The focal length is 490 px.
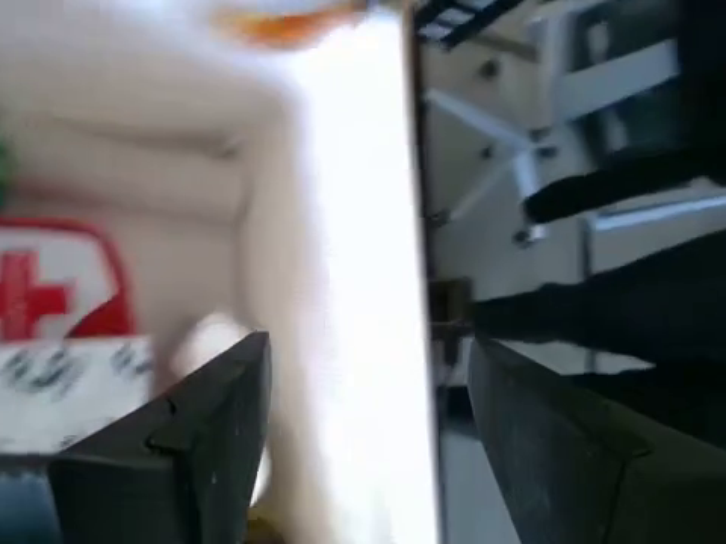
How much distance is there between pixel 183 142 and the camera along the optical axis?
0.350 m

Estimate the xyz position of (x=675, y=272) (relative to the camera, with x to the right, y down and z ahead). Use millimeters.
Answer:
(497, 1, 806)

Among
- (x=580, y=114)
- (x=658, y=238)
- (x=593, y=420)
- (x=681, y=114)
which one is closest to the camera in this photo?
(x=593, y=420)

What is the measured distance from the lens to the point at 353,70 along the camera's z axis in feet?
0.808

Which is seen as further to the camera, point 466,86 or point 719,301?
point 466,86

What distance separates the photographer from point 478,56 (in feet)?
5.697

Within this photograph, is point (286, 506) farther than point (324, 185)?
Yes

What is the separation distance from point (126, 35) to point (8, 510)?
10.21 inches

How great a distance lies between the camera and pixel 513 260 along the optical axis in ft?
5.703

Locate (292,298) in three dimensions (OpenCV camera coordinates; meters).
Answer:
(-0.046, 0.017, 0.318)

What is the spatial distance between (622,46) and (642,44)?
4.4 cm

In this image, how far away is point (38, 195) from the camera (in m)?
0.299

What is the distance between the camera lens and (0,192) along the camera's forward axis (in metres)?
0.281

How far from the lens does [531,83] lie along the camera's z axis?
5.647 ft

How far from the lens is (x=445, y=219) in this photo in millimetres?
1576

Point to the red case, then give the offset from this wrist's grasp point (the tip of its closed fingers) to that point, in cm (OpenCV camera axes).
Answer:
(12, 287), offset (-18.8, -1.2, 13.6)

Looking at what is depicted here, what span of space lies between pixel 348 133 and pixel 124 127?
171mm

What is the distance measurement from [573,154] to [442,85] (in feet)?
1.876
